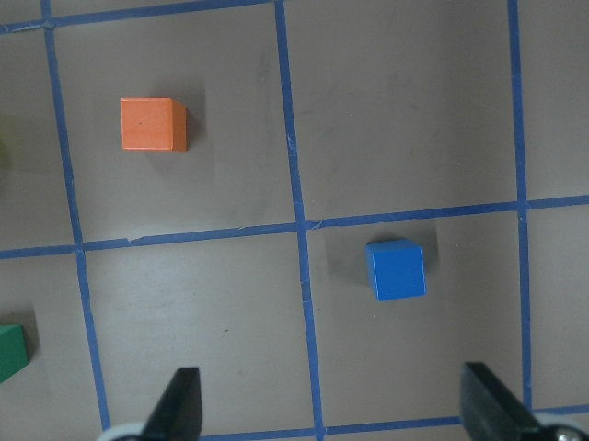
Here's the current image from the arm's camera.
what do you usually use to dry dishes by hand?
A tea towel
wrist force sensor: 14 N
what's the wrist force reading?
The wrist force sensor reads 14 N.
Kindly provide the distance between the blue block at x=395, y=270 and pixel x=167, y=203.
24.8 cm
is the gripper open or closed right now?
The gripper is open.
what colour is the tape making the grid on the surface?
The grid tape is blue.
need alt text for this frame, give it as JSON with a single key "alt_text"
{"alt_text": "Top-down view of coloured blocks on a grey surface marked with a taped grid, with gripper fingers at the bottom edge."}
